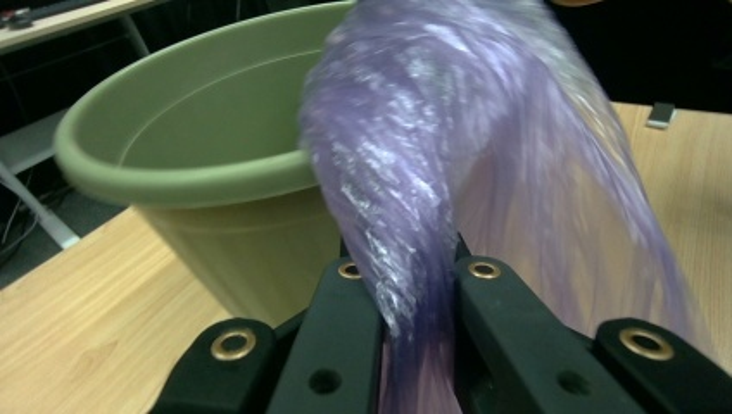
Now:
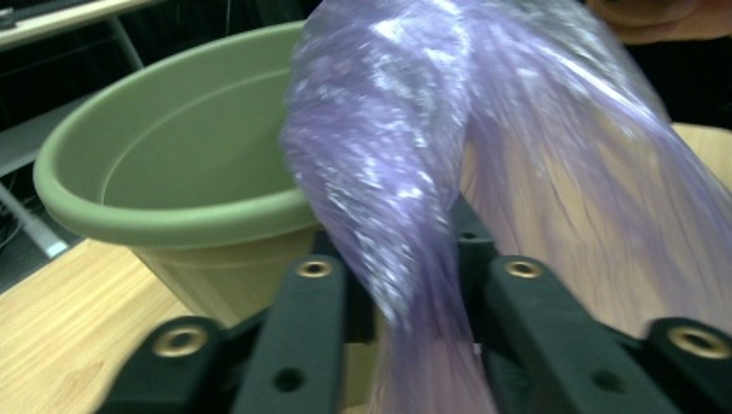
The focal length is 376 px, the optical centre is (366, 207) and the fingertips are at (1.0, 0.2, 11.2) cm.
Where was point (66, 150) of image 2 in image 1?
[87, 121]
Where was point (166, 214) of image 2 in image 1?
[182, 174]
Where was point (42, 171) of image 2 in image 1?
[63, 139]
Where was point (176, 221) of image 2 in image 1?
[192, 180]
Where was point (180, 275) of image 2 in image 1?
[194, 241]
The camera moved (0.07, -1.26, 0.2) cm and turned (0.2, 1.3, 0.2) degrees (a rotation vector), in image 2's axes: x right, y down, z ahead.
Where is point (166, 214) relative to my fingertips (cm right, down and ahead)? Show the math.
In image 1: (182, 174)
Lens distortion: small
Without the rotation = (182, 174) rotated by (-0.2, -1.3, -0.2) degrees = (171, 176)
Disparity in y = 176 - 214 = -38 px
Pixels from centre = 176 - 207 = -31 px
Depth = (focal length * move down - pixels from centre * move ahead) / disparity = (376 * (-1.26) - (-31) * 0.2) / (-38) = (-473.76 - (-6.2)) / (-38) = -467.56 / (-38) = 12.3 cm
Right of the camera = (x - centre x) * depth / focal length = (166 - 366) * 12.3 / 376 = -6.5 cm
Down from the camera = (y - centre y) * depth / focal length = (214 - 207) * 12.3 / 376 = 0.2 cm
From the fingertips = (right, down, depth) - fingertips = (-6.5, 0.2, 12.3) - (1.0, 0.2, 11.2) = (-7.5, 0.0, 1.1) cm
Would the fingertips close on that exact spot? no
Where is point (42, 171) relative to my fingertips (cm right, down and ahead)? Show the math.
In image 1: (63, 139)
Lens distortion: small
Without the rotation = (63, 139) rotated by (-0.2, -1.3, -0.2) degrees = (49, 140)
Disparity in y = 140 - 171 = -31 px
Pixels from centre = 140 - 207 = -67 px
Depth = (focal length * move down - pixels from centre * move ahead) / disparity = (376 * (-1.26) - (-67) * 0.2) / (-31) = (-473.76 - (-13.4)) / (-31) = -460.36 / (-31) = 14.9 cm
Right of the camera: about -13.0 cm
Down from the camera: about -1.4 cm
From the fingertips = (right, down, depth) - fingertips = (-13.0, -1.4, 14.9) - (1.0, 0.2, 11.2) = (-14.0, -1.6, 3.7) cm
Would the fingertips close on that exact spot? no
